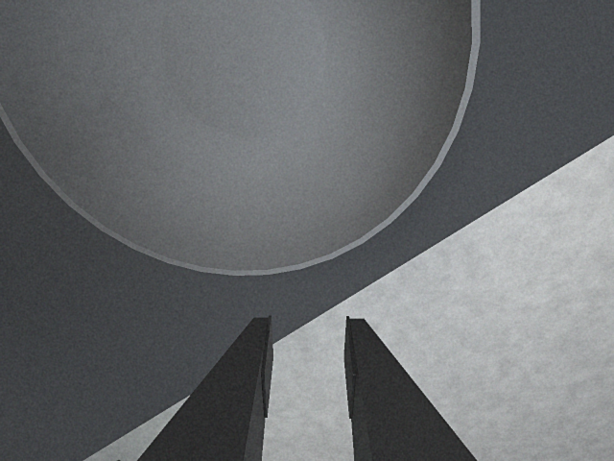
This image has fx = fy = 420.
* **distance from camera to the spot at pixel (371,211):** 19.9 cm.
* **estimated depth of the bowl at pixel (237,118):** 21.5 cm.
* **which farther the spot at pixel (264,448) or the spot at pixel (484,148):** The spot at pixel (264,448).
* **camera depth of the spot at pixel (251,180):** 22.4 cm.
* **distance the bowl at pixel (237,118) to the spot at pixel (251,180):** 3.2 cm.
* **the spot at pixel (124,32) distance to camera:** 19.2 cm.
